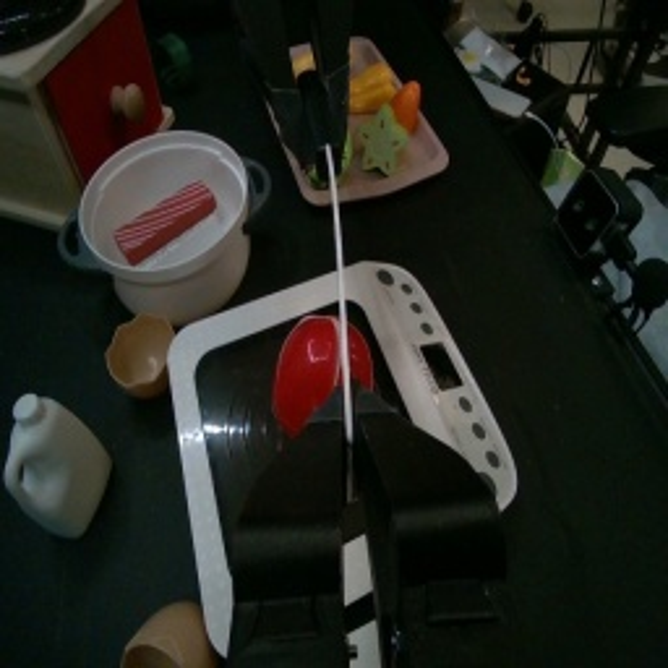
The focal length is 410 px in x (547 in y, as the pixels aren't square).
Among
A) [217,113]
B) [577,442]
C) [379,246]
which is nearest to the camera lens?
[577,442]

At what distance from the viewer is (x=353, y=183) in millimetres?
338

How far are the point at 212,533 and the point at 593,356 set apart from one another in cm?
24.9

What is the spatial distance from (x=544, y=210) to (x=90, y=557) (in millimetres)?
362

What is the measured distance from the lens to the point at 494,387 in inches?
10.09

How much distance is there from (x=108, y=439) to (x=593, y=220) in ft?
1.110

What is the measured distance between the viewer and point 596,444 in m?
0.240

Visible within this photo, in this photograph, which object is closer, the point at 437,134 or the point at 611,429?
the point at 611,429

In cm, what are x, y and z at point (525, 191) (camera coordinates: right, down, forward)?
(16.2, -9.3, 34.5)

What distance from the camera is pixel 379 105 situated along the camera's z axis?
379 millimetres

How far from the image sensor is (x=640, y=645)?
0.633ft

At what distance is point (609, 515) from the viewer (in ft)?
0.724

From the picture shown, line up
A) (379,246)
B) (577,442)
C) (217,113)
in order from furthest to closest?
(217,113)
(379,246)
(577,442)

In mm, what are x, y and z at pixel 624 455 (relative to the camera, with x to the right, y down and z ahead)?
(170, 52, 237)

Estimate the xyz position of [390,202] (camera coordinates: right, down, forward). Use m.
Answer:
(0.046, -0.083, 0.335)

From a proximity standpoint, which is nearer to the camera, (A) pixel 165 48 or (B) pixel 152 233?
(B) pixel 152 233

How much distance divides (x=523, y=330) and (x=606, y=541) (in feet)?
0.350

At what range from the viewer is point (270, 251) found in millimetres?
307

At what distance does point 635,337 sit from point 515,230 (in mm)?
100

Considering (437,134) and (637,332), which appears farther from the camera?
(437,134)

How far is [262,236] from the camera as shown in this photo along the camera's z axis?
31.4 cm

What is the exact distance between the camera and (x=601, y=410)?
25.0 cm

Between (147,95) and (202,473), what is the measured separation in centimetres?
26.3
